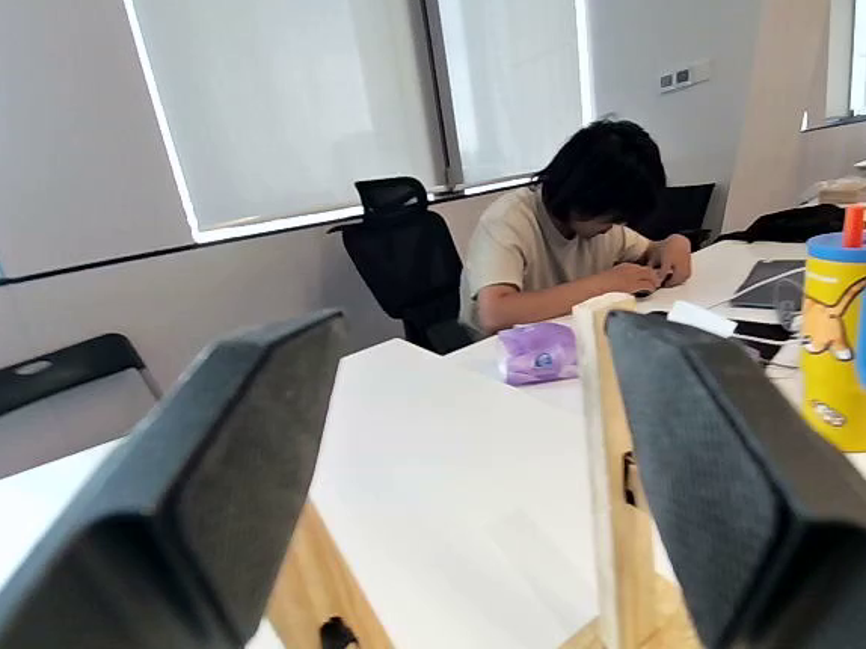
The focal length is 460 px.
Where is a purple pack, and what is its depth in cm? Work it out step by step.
Location: (540, 350)
Endpoints: (534, 324), (542, 382)
Size in pixels = √((542 - 534)² + (382 - 324)²) = 59 px
Physical size ≈ 8.9 cm
Distance = focal length · physical size / size in pixels = 460 · 8.9 / 59 = 69.4 cm
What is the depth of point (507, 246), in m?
0.93
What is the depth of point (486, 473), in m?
0.47
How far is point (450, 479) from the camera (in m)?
0.46
